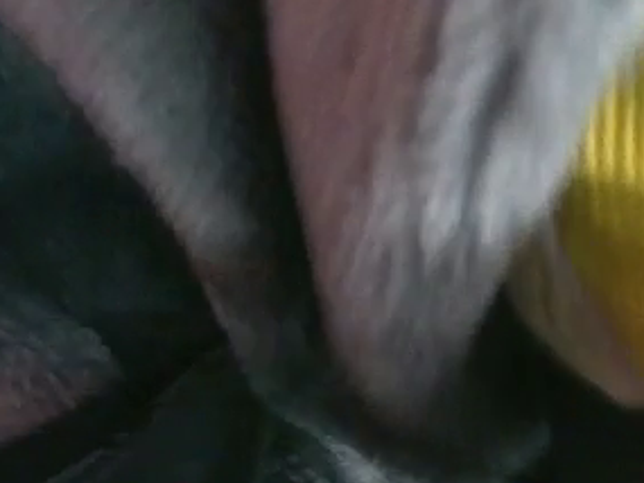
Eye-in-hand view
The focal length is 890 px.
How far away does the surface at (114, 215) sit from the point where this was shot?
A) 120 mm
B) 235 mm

A

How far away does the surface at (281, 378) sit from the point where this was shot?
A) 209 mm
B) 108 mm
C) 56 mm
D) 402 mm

B

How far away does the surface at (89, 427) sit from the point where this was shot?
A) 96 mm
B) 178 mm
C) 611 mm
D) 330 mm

A

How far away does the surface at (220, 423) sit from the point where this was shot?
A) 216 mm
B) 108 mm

B

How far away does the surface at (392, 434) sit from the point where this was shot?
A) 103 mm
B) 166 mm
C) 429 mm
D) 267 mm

A

